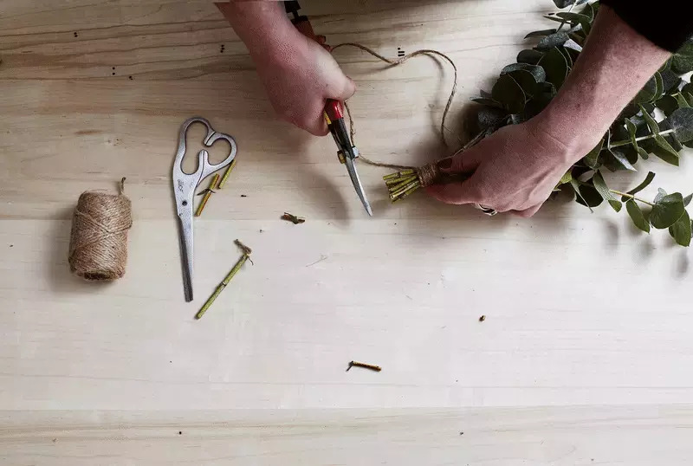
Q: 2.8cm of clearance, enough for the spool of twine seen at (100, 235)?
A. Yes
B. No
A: B
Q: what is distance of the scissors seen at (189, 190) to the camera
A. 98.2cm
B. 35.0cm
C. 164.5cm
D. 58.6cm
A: A
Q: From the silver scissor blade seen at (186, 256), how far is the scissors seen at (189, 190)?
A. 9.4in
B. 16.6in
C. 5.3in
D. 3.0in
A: D
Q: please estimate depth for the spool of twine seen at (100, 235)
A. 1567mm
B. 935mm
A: B
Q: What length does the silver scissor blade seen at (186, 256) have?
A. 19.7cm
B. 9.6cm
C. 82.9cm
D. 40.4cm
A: B
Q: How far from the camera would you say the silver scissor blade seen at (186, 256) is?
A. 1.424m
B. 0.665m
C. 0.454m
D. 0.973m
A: D
